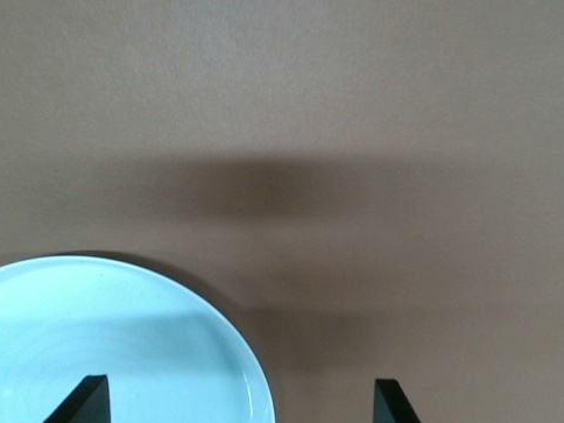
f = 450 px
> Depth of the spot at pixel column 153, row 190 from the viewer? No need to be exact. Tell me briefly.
Maybe 22 cm.
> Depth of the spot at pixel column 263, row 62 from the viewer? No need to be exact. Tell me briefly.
Maybe 21 cm.
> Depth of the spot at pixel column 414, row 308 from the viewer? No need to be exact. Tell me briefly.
Maybe 24 cm.
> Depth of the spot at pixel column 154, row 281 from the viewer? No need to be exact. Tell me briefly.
Maybe 22 cm.
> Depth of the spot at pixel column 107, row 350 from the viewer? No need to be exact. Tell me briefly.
Maybe 23 cm.
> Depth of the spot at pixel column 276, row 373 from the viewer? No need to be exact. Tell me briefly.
Maybe 24 cm.
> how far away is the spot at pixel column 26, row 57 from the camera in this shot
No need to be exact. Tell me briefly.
Maybe 20 cm.
